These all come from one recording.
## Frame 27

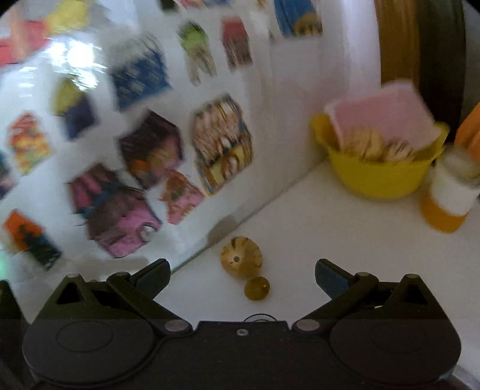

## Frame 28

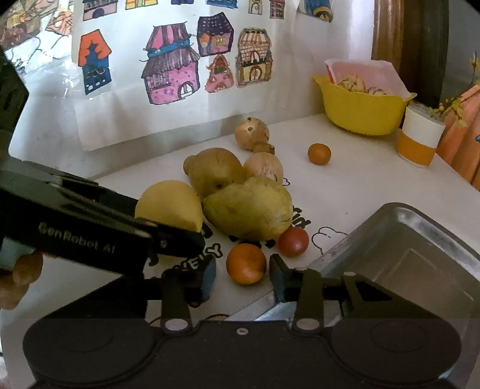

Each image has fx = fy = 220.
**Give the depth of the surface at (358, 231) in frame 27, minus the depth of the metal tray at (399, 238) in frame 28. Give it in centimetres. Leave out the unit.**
8.9

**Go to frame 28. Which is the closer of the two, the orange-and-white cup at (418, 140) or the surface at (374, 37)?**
orange-and-white cup at (418, 140)

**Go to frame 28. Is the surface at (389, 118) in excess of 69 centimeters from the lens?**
no

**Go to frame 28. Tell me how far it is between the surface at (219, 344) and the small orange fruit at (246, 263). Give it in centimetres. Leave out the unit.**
9.9

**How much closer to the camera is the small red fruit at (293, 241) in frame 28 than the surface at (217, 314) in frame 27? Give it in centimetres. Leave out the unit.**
7.0

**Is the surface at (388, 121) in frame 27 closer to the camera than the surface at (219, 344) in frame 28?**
no

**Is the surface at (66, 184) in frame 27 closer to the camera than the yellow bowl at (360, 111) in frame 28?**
yes

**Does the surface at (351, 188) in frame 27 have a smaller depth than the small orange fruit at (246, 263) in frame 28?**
no

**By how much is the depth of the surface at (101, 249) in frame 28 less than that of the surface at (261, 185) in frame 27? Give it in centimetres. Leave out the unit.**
24.5

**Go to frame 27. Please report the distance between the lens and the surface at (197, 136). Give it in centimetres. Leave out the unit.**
22.0

